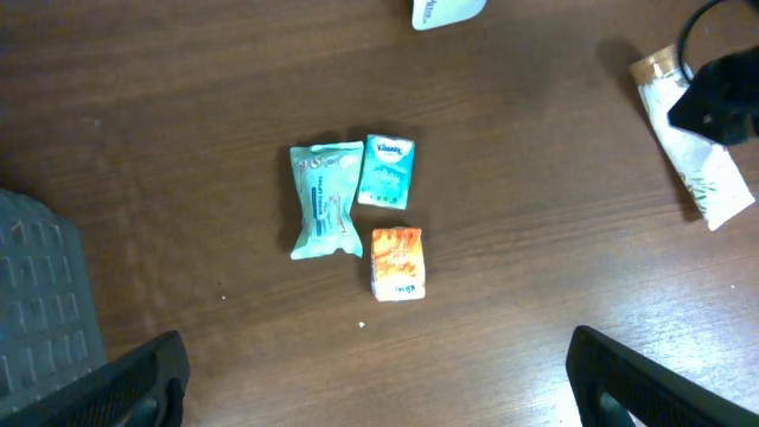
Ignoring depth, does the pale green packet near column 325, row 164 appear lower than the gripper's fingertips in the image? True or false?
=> False.
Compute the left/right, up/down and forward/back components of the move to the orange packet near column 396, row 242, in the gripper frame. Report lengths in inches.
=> Move 0.6 in right, 5.3 in down and 11.1 in forward.
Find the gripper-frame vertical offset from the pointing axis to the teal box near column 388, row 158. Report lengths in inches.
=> For the arm to point straight at the teal box near column 388, row 158, its up/down shift in the gripper's frame is 2.2 in down.
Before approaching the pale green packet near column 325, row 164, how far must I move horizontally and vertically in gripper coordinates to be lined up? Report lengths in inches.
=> You'd move 2.2 in left and 2.2 in down.
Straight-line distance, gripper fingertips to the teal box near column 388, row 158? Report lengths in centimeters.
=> The gap is 33.0 cm.
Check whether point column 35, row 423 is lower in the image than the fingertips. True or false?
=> True.
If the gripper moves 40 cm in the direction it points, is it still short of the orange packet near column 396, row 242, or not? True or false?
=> false
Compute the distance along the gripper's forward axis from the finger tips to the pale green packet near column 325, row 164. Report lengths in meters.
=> About 0.307 m.
